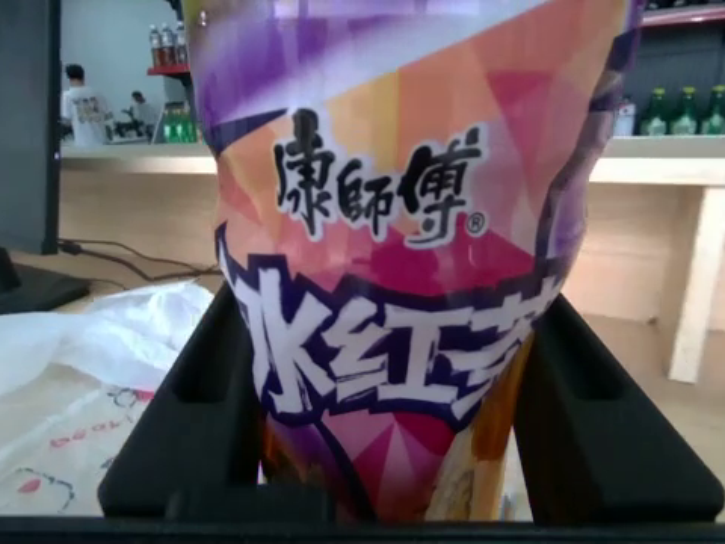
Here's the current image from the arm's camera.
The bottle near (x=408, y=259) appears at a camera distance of 6.5 centimeters.
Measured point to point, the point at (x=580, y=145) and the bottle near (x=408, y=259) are 2.7 centimeters apart.
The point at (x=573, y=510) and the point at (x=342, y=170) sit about 5.9 centimeters from each other.
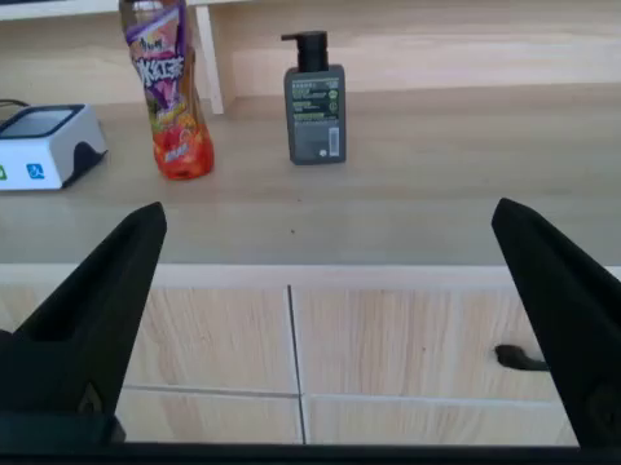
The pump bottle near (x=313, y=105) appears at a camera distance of 43.2 centimeters.
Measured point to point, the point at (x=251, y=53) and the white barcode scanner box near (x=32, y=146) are 40.4 centimeters apart.
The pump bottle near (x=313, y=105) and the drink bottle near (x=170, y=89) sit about 14.1 centimeters from each other.
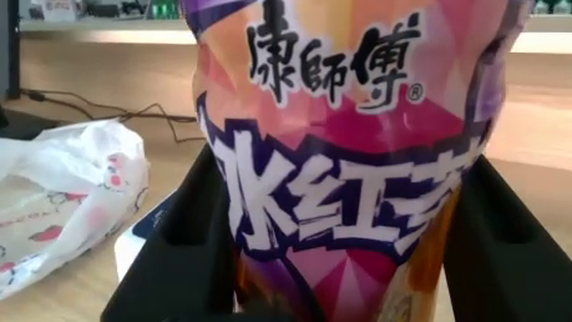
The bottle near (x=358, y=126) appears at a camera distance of 6.4 centimeters.
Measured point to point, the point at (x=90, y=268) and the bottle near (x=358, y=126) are 38.5 centimeters apart.
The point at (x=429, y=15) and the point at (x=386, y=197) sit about 3.1 centimeters from each other.
